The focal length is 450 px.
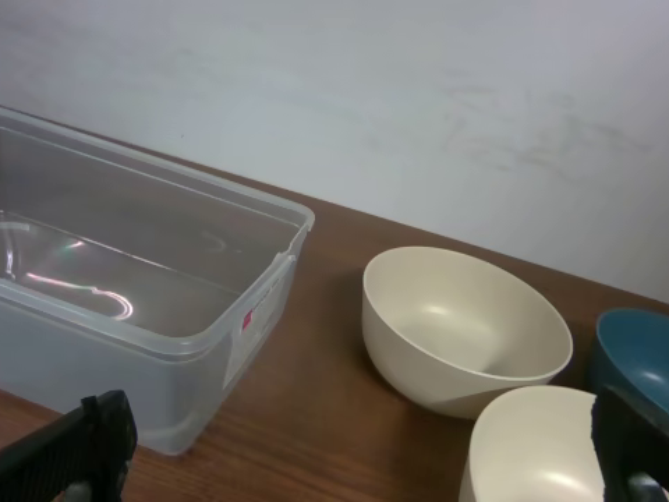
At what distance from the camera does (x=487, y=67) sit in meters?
0.531

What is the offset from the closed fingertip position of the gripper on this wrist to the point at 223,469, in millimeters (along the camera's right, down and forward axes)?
(-68, 92, 170)

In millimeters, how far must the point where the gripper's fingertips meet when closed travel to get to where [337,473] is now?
209

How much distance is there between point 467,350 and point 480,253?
232mm

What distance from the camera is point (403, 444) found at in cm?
30.6

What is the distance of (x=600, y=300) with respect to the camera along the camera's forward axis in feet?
1.847

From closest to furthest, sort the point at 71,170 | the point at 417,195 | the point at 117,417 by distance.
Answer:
the point at 117,417
the point at 71,170
the point at 417,195

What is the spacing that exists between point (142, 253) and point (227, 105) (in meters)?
0.286

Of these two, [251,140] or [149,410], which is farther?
[251,140]

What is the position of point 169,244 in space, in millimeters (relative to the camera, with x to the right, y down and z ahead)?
(-146, -5, 405)

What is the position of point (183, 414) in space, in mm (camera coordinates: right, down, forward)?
(-81, 88, 245)

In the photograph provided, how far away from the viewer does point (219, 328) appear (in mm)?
227

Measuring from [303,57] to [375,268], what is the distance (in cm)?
32.9

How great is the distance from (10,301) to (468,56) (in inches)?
20.17

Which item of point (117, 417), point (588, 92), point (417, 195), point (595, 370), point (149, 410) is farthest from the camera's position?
point (417, 195)

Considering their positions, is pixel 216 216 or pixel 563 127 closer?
pixel 216 216

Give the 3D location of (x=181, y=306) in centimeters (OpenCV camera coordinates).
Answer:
(-12.6, 4.6, 37.8)

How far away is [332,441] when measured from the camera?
29.7cm

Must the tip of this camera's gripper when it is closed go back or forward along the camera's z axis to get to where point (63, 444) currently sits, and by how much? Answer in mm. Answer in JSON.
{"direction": "back", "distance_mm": 17}

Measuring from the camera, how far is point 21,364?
25.0 cm

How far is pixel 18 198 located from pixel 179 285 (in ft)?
0.579

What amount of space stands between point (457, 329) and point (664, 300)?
1.251ft

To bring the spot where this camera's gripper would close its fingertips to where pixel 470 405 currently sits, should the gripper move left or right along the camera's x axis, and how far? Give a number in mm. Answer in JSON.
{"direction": "right", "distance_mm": 90}

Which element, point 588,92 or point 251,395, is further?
point 588,92

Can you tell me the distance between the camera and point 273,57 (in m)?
0.580

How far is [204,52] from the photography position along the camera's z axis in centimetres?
59.6

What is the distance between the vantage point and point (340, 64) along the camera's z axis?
566mm
